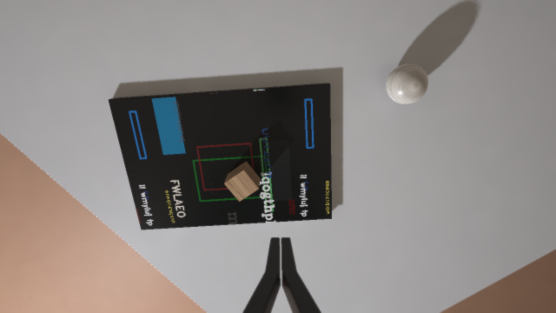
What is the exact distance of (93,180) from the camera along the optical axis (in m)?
0.371

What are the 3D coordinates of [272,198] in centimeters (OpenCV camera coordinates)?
(-0.7, 5.0, 36.8)

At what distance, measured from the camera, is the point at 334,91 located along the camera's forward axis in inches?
13.18

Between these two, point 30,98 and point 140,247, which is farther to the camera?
point 140,247

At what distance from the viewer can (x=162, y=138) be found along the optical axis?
343mm

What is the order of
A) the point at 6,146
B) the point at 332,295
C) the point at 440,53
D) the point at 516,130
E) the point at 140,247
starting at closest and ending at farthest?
1. the point at 440,53
2. the point at 516,130
3. the point at 140,247
4. the point at 332,295
5. the point at 6,146

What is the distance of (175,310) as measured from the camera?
1242 millimetres

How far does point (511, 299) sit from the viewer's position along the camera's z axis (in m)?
1.216

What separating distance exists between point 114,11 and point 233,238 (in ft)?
0.942

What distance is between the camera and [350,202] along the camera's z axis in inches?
14.97

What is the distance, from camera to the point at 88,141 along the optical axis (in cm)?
35.5

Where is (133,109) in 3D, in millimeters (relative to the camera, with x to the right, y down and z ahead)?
(-156, -51, 332)

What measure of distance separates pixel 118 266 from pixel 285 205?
1.073 meters

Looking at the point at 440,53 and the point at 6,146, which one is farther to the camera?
the point at 6,146

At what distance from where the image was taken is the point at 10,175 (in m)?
1.045

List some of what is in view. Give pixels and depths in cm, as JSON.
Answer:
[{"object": "ball", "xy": [407, 83], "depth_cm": 29.4}, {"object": "book", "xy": [217, 140], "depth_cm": 34.4}, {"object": "cube", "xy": [242, 181], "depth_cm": 33.1}]

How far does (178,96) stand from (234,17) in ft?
0.327

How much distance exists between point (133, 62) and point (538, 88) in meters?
0.436
